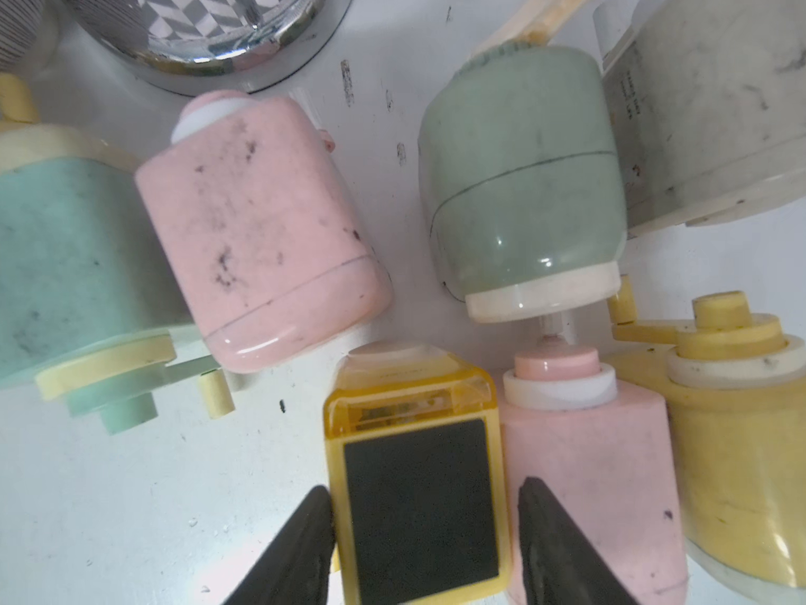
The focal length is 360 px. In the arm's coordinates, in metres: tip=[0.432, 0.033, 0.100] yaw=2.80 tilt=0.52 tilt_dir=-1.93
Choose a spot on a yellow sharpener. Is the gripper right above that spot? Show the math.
Yellow sharpener: pixel (418, 524)
Spot straight below the gripper: (406, 497)
Error right in the image ≈ 0.003 m
Error up in the image ≈ -0.003 m
Image right, in the arm's axes = (cos(yaw), sin(yaw)) = (cos(2.80), sin(2.80)) = (-0.942, 0.335)
Image up, in the arm's axes = (-sin(yaw), cos(yaw)) = (-0.335, -0.942)
Move = error right × image right + error up × image up = 0.003 × (-0.942, 0.335) + (-0.003) × (-0.335, -0.942) = (-0.002, 0.004) m
Goal = tip + move = (0.432, 0.033) + (-0.002, 0.004) = (0.430, 0.037) m
Distance to move = √((-0.002)² + 0.004²) = 0.004 m
Lined up (within 0.02 m)? 0.004 < 0.02, so yes
